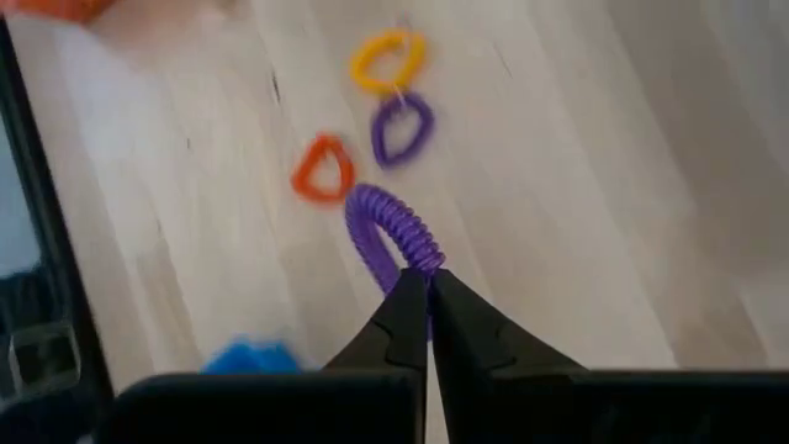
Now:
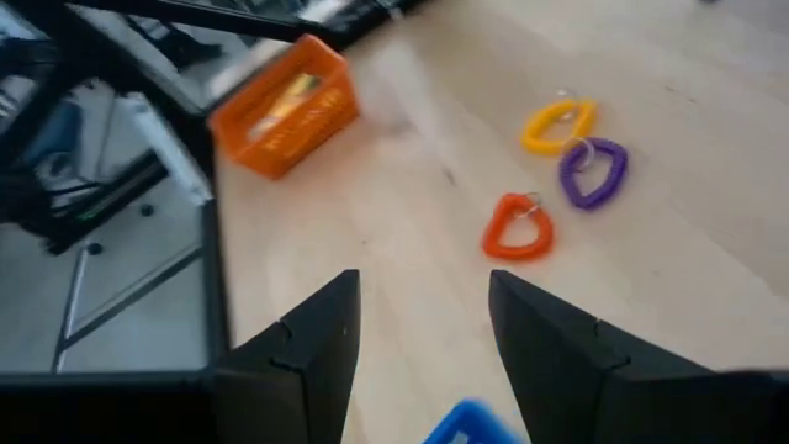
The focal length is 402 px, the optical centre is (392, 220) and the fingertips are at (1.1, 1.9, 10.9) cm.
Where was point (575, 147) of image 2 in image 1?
[390, 98]
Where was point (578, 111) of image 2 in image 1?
[406, 51]
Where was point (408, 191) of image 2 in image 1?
[232, 92]
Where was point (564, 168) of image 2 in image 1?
[377, 117]
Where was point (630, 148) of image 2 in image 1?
[437, 110]
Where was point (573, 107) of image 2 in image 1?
[403, 44]
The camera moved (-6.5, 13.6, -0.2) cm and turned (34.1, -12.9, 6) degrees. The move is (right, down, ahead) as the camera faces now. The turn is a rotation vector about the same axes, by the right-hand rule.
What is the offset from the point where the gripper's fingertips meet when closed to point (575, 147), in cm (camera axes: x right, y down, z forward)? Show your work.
In image 1: (390, 98)
Lens distortion: small
Without the rotation = (390, 98) rotated by (-34.1, 12.9, -6) degrees = (485, 341)
Parallax in y = 341 - 147 = 194 px
Pixels from centre = 341 - 220 = 121 px
Depth = (focal length × move down - pixels from centre × move ahead) / parallax = (402 × 13.6 - 121 × (-0.2)) / 194 = (5467.2 - (-24.2)) / 194 = 5491.4 / 194 = 28.3 cm
Right of the camera = (x - centre x) × depth / focal length = (575 - 392) × 28.3 / 402 = 12.9 cm
Down from the camera = (y - centre y) × depth / focal length = (147 - 220) × 28.3 / 402 = -5.1 cm
Offset = (right, down, depth) - fingertips = (12.9, -5.1, 28.3) - (1.1, 1.9, 10.9) = (11.8, -7.0, 17.4) cm
Is that point where the fingertips would close? no
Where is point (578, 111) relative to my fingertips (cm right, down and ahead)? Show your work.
In image 1: (406, 51)
Lens distortion: small
Without the rotation = (406, 51) rotated by (-34.1, 12.9, -6) degrees = (493, 294)
Parallax in y = 294 - 111 = 183 px
Pixels from centre = 294 - 220 = 74 px
Depth = (focal length × move down - pixels from centre × move ahead) / parallax = (402 × 13.6 - 74 × (-0.2)) / 183 = (5467.2 - (-14.8)) / 183 = 5482 / 183 = 30.0 cm
Right of the camera ≈ 14.0 cm
Down from the camera ≈ -8.2 cm
Offset = (right, down, depth) - fingertips = (14.0, -8.2, 30.0) - (1.1, 1.9, 10.9) = (12.9, -10.1, 19.1) cm
Is that point where the fingertips would close? no
